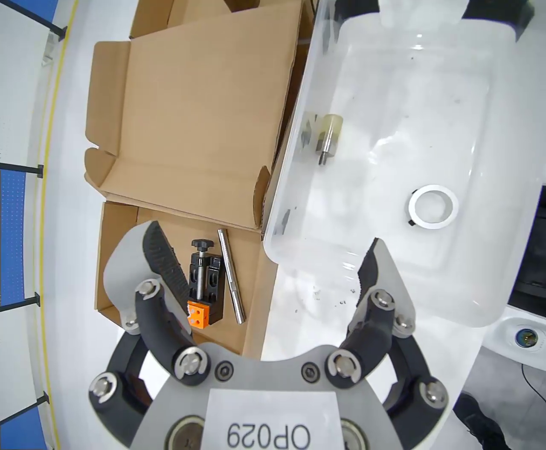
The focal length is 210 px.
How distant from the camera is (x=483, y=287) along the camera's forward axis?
210 millimetres

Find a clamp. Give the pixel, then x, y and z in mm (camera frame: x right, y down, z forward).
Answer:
[206, 281], at (-91, 85, 327)

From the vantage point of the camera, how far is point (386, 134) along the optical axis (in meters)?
0.24

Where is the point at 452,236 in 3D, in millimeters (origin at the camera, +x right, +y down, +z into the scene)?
(215, 9, 220)

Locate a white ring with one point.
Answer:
(413, 209)

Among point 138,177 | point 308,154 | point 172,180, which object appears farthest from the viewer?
point 138,177

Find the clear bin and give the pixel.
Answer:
(426, 85)

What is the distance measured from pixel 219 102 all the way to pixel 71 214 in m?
2.21

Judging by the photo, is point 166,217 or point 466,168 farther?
point 166,217

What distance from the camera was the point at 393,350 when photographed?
0.248 feet

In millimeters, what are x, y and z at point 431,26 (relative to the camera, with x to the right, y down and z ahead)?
(206, -247, 219)

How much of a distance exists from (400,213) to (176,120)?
0.33m

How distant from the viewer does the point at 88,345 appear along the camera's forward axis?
1719mm

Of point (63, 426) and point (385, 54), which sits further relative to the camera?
point (63, 426)

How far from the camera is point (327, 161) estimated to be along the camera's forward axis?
26.8 cm

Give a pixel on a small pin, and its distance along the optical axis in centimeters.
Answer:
(329, 136), 24.7 centimeters

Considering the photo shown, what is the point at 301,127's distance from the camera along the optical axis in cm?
19.7

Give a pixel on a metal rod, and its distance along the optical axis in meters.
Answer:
(230,276), 0.315 meters

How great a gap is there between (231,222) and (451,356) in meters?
0.30

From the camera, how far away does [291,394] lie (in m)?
0.05

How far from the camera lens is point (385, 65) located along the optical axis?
0.24 meters

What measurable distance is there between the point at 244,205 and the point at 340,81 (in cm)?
20.7
